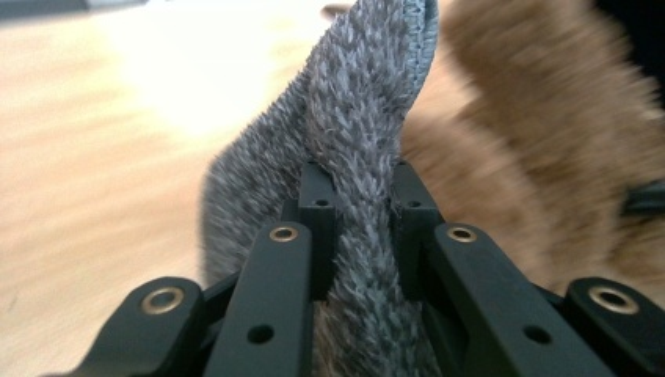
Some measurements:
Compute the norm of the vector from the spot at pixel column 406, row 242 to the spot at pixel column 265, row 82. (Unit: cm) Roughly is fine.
29
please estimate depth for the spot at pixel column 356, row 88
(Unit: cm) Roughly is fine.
10
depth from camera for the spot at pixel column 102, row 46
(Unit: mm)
329
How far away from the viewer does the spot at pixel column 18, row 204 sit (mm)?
224
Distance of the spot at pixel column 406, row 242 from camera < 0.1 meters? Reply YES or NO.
YES
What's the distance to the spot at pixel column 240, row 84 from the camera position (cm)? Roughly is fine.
32
